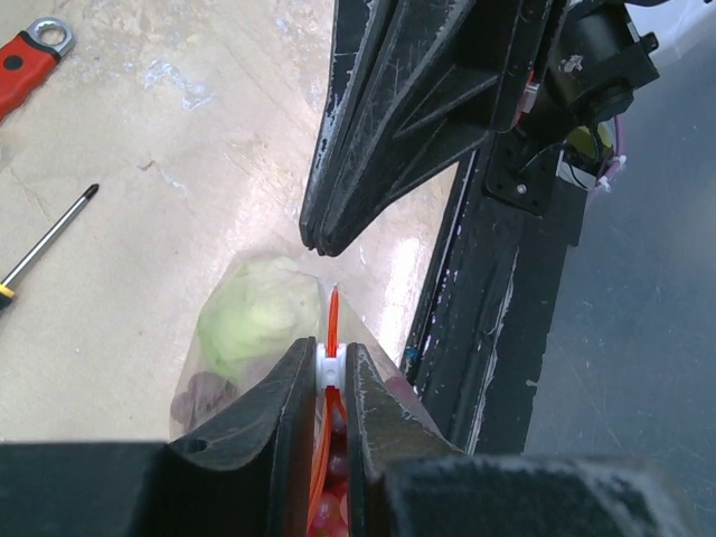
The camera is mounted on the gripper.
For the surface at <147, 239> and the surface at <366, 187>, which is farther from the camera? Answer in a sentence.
That's the surface at <147, 239>.
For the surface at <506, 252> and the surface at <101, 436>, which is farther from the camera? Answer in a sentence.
That's the surface at <506, 252>.
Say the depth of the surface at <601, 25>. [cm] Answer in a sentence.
Its depth is about 36.8 centimetres.
